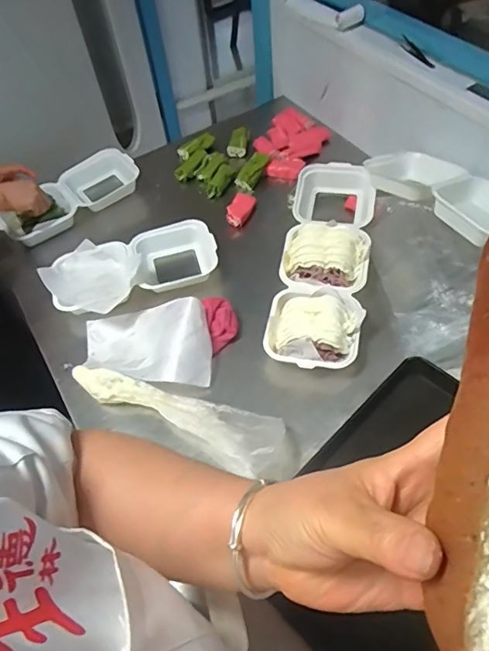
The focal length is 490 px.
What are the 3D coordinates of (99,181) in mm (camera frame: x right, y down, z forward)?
(-272, -271, 926)

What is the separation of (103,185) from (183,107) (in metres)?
1.001

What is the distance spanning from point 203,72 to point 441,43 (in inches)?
39.96

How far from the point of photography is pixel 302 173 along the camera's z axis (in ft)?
2.991

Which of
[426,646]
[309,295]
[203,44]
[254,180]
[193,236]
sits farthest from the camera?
[203,44]

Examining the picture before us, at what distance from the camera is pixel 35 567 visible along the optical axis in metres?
0.222

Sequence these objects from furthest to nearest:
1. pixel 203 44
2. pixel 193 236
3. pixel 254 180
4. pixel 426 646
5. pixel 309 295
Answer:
pixel 203 44
pixel 254 180
pixel 193 236
pixel 309 295
pixel 426 646

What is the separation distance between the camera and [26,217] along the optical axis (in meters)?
0.895

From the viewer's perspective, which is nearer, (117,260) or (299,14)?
(117,260)

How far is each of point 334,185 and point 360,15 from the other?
31.7cm

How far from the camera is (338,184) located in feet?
3.044

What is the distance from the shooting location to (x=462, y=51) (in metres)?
0.941

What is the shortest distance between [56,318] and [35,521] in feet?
2.053

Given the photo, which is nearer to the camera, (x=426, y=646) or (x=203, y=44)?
(x=426, y=646)

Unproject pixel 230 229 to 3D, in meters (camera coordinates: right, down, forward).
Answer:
(-0.025, -0.181, 0.928)

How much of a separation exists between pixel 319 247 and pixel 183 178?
330 mm

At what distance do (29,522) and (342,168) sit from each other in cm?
85.7

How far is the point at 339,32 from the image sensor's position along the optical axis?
941mm

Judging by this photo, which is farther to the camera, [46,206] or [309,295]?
[46,206]

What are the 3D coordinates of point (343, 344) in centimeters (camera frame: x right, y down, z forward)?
(14.9, 2.8, 74.1)

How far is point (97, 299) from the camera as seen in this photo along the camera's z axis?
2.659ft

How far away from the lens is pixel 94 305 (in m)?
0.807

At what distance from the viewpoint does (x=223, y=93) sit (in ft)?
6.185
